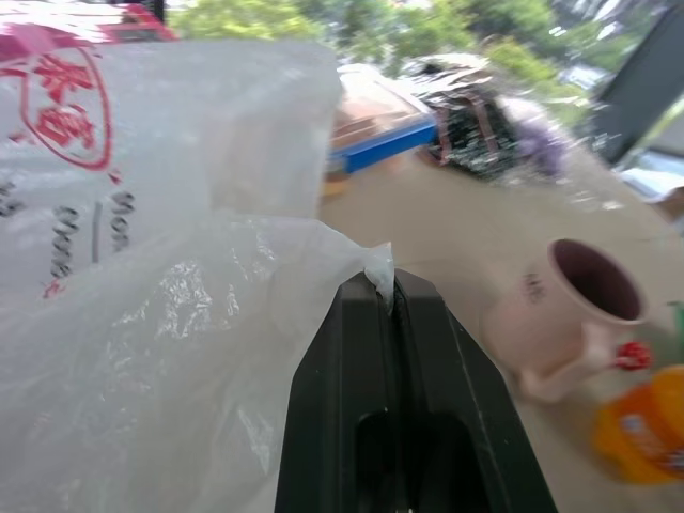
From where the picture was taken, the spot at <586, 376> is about 11.4 in away.
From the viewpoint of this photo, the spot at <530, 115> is 24.8 in away.
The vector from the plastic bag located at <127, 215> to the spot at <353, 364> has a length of 4.7 in.
